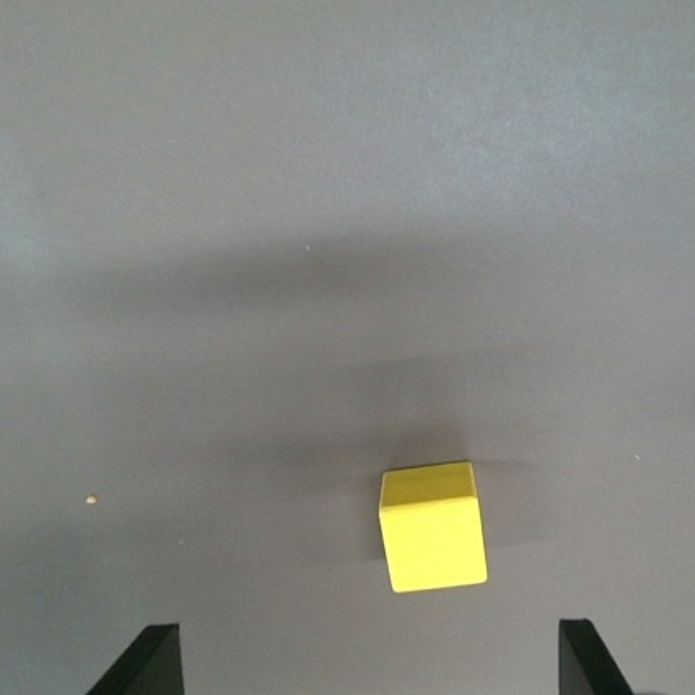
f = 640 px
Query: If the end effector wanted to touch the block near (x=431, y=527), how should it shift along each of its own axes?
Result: right 0.8 in, down 0.8 in, forward 6.0 in
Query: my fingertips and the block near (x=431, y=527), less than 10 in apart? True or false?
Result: true
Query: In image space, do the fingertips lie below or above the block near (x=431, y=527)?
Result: below
